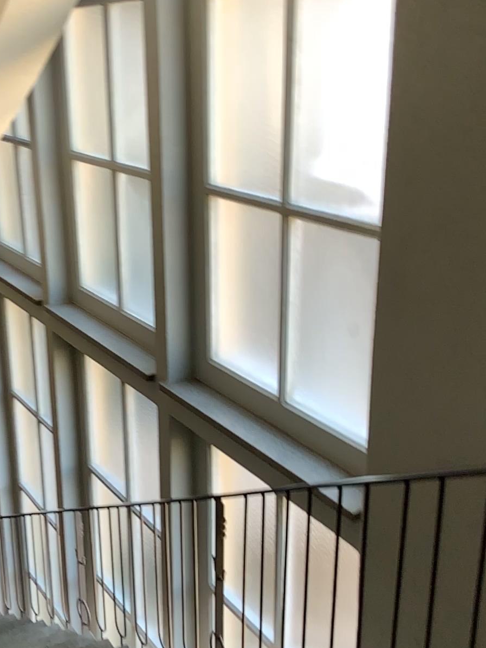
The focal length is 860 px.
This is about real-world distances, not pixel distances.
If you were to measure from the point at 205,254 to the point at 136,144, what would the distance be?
0.93 meters

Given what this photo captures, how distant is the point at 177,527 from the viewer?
3965mm

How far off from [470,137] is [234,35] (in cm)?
171

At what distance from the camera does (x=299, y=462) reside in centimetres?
350

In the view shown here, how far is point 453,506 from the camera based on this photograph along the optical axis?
99.4 inches

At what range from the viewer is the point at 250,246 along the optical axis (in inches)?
150

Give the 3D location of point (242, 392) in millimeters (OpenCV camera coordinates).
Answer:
(-3, 315, 3929)

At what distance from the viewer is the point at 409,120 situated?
2442mm

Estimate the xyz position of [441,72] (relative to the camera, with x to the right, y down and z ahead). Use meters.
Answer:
(0.53, -0.67, 2.33)

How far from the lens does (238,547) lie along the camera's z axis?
3.25m

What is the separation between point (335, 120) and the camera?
127 inches

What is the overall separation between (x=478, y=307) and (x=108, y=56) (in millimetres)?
3071

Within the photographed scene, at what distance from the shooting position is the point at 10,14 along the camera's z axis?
3497mm

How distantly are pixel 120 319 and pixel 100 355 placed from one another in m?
0.24

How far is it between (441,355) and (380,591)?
72cm

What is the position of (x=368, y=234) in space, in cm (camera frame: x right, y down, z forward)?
(45, -32, 315)

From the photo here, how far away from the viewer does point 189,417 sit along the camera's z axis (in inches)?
165
